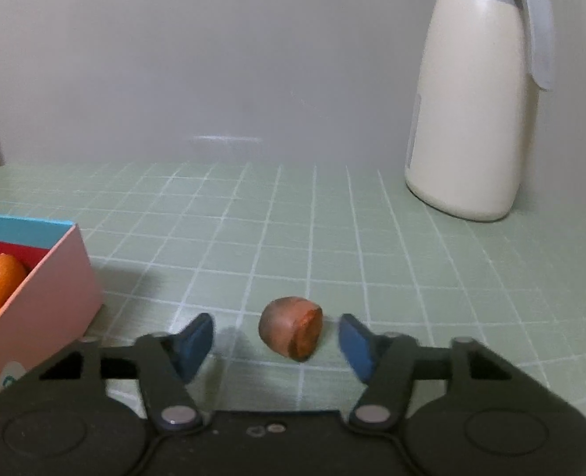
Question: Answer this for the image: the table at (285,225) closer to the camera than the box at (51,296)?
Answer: No.

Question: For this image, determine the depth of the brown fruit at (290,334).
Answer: Approximately 5.6 in.

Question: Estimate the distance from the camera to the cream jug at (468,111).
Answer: Approximately 9.2 in.

